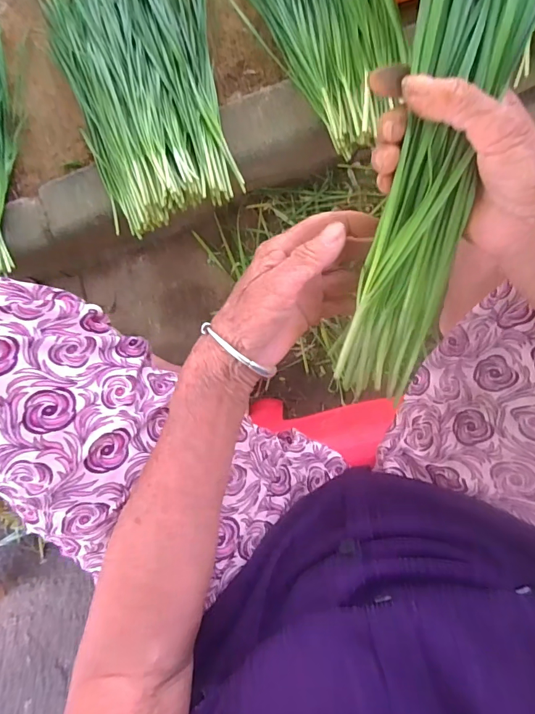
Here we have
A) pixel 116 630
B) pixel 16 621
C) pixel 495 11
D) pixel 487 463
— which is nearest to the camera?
pixel 495 11

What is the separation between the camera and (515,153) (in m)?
0.204

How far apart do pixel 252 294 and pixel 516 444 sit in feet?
0.684

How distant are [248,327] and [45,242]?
1.951ft

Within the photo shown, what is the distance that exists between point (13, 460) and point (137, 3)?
0.678 metres

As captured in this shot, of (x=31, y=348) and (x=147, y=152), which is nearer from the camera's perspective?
(x=31, y=348)

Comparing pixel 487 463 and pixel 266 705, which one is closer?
pixel 266 705

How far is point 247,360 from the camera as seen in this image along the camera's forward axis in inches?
10.50

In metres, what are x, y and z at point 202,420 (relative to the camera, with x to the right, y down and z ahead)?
(-0.042, 0.041, 0.277)

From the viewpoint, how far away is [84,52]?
60.6 cm

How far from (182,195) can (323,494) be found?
437 millimetres

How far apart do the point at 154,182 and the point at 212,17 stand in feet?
0.967

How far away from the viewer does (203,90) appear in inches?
22.87

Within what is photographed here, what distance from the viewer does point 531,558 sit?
27.2 cm

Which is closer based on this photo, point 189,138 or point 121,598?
point 121,598

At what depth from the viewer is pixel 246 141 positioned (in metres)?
0.585

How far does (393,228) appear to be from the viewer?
0.248 meters

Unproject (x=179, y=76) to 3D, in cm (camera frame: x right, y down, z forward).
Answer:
(-12.7, -40.3, 57.7)

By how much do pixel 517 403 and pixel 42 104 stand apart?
822 millimetres

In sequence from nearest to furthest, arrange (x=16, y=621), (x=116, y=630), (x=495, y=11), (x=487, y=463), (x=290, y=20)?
1. (x=495, y=11)
2. (x=116, y=630)
3. (x=487, y=463)
4. (x=290, y=20)
5. (x=16, y=621)

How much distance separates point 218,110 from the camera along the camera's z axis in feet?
1.928

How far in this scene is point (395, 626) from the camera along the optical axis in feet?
0.765

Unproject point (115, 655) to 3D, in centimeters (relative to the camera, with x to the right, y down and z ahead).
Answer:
(-9.1, 17.8, 26.2)
